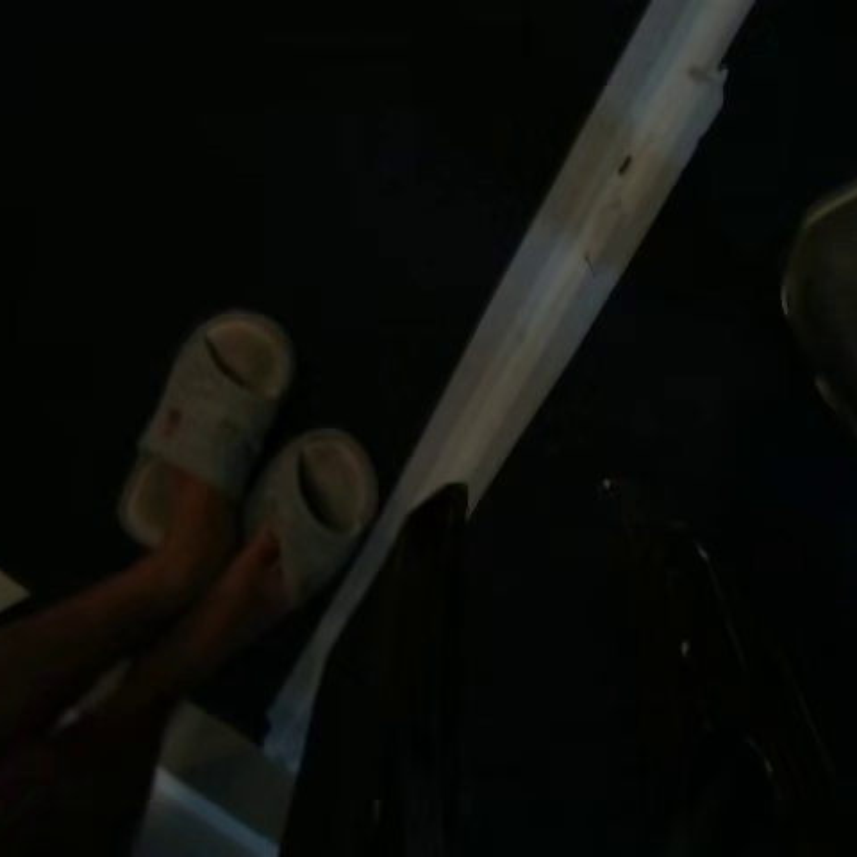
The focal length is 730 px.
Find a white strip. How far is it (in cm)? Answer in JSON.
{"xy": [661, 99], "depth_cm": 48.6}
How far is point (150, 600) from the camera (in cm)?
56.5
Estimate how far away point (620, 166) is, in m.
0.505
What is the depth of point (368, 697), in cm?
6.9
